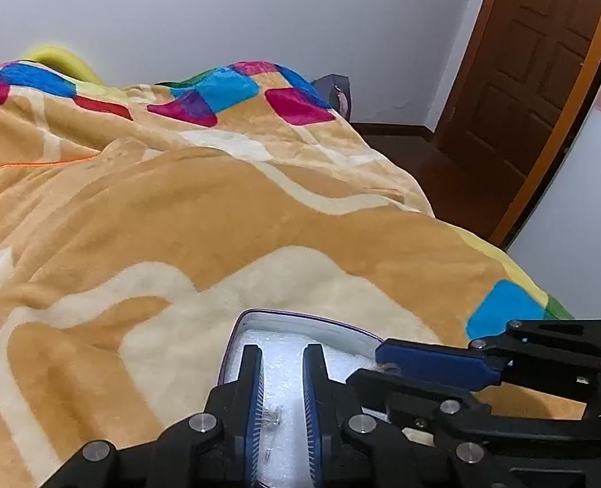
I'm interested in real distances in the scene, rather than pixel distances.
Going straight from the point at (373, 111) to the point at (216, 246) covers 185 centimeters.
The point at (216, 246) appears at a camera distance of 23 centimeters.
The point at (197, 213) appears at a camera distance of 24 centimeters.
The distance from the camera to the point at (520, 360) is 12 centimeters.
